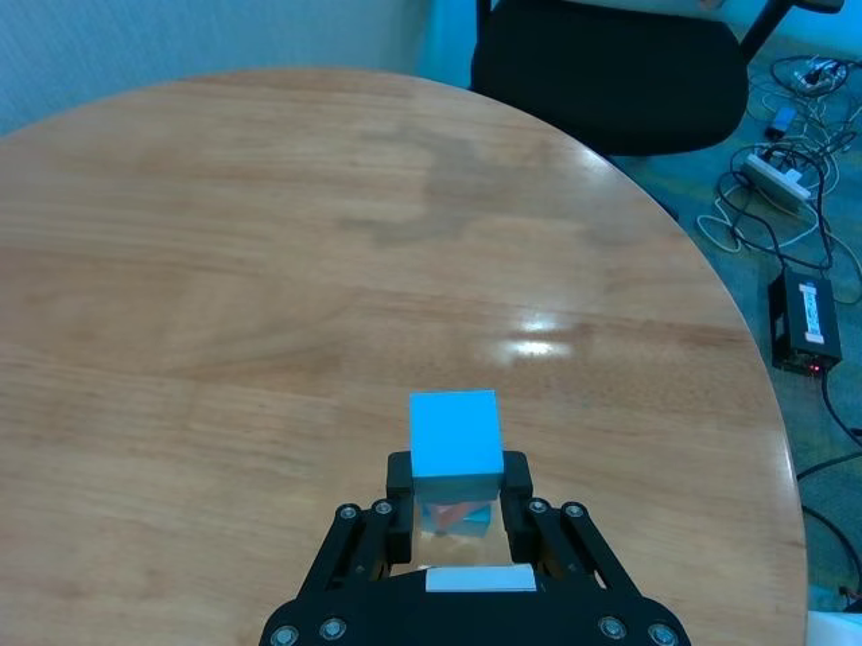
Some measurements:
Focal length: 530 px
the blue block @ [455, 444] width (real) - 3 centimetres
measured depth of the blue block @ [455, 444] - 17 centimetres
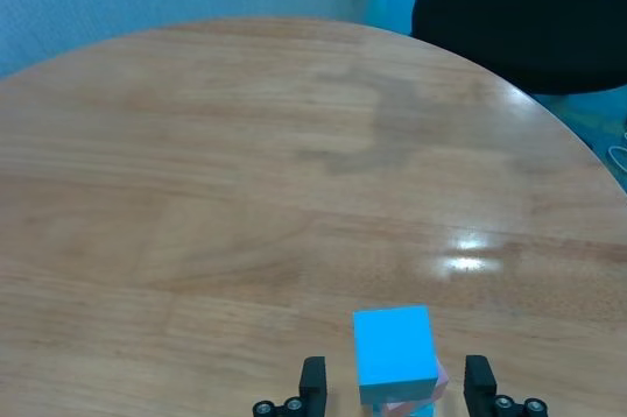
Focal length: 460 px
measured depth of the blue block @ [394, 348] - 17 centimetres
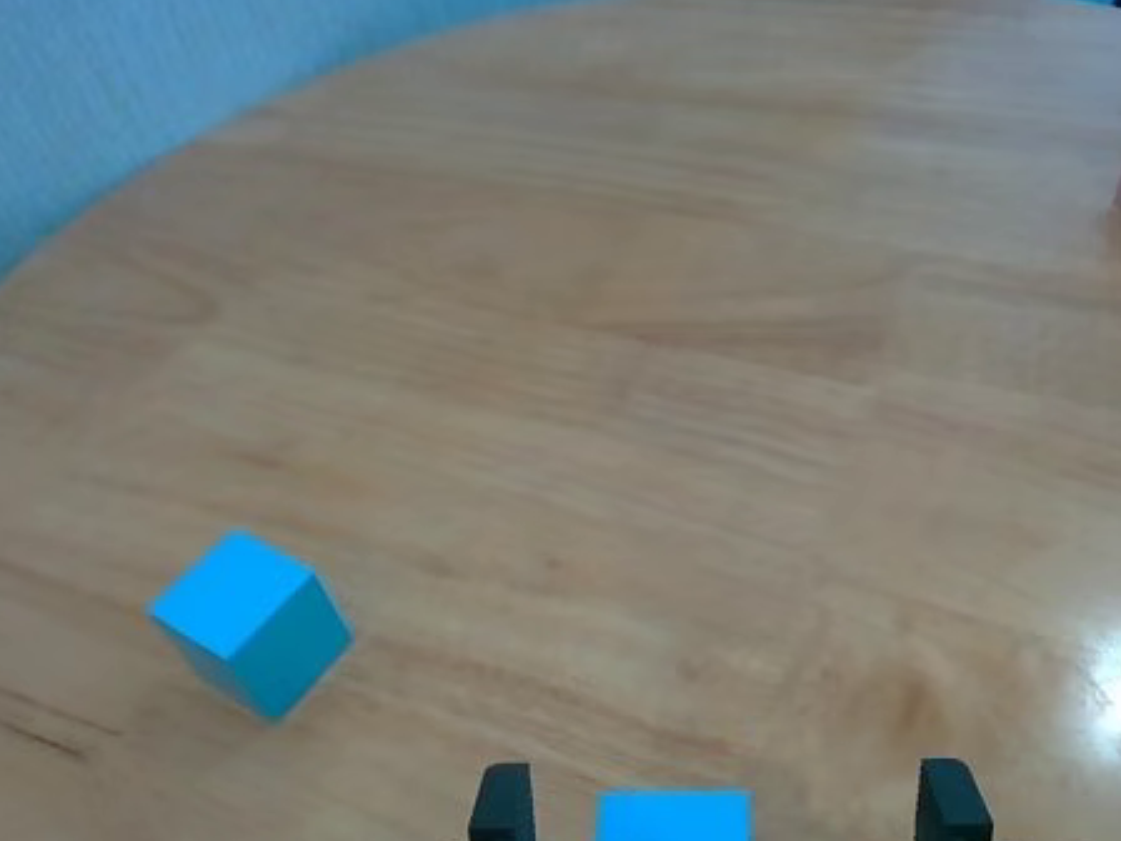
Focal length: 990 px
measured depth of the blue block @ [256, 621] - 23 centimetres
